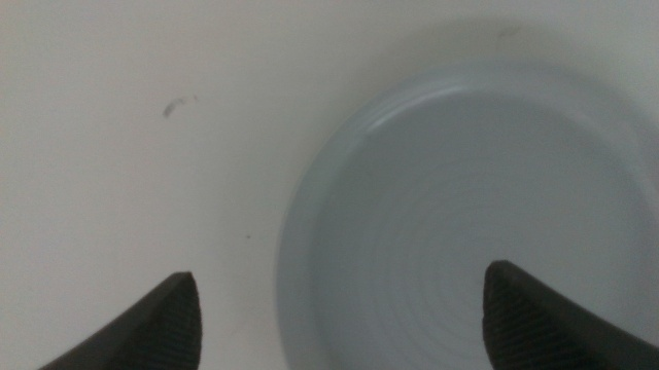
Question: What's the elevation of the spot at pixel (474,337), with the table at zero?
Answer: approx. 0 mm

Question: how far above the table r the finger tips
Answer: approx. 89 mm

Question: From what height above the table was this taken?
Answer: approx. 209 mm

